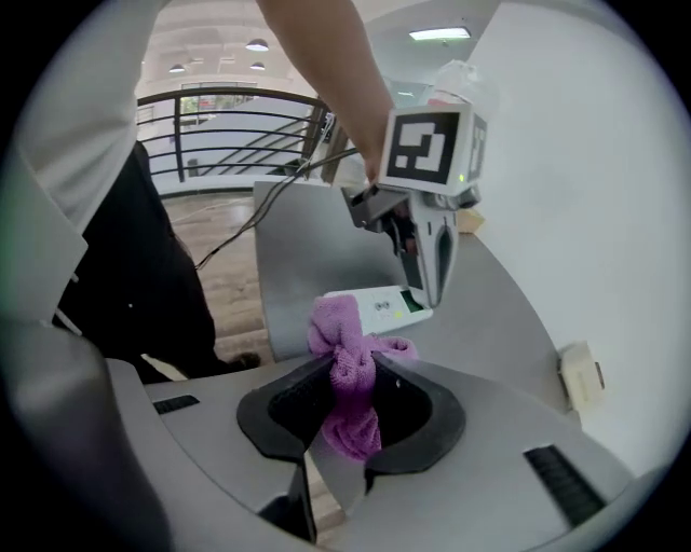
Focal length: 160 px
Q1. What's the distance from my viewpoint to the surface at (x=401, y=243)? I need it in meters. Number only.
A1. 0.145

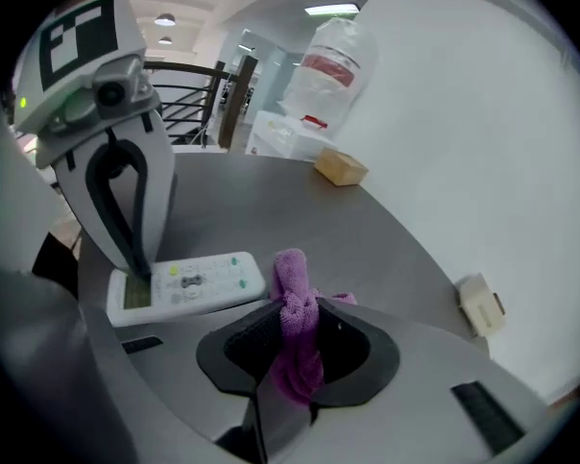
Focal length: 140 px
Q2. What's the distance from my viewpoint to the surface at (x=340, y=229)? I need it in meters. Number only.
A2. 0.282

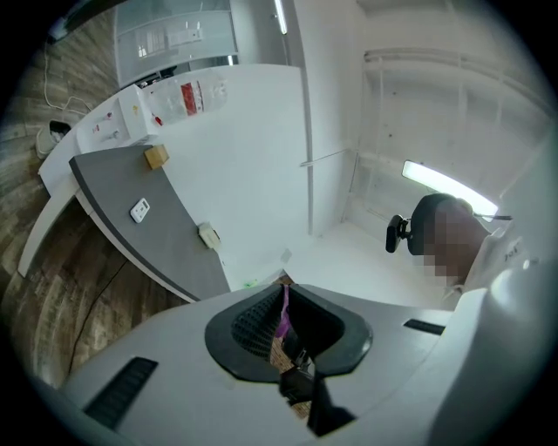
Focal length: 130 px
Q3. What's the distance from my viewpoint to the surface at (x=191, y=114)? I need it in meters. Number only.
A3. 0.553

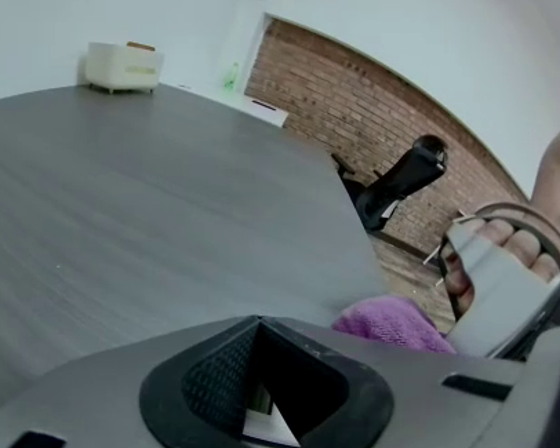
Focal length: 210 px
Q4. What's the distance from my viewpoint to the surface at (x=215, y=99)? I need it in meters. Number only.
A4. 0.804

